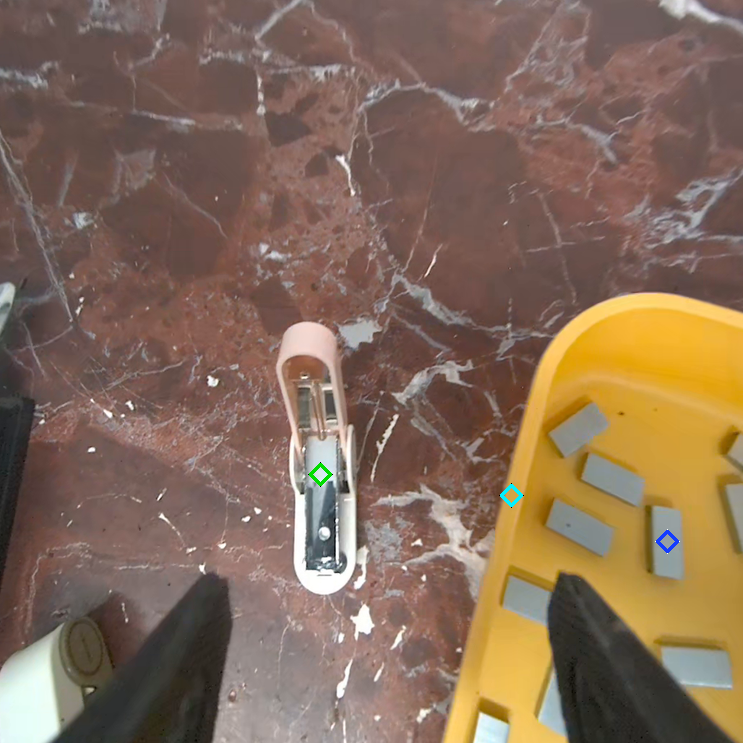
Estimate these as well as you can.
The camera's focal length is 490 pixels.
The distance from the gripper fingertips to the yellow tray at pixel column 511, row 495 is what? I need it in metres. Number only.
0.085
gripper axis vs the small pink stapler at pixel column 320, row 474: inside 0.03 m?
No.
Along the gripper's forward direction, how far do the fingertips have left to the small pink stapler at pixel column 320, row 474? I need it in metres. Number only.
0.103
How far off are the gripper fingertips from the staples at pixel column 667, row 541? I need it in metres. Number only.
0.176
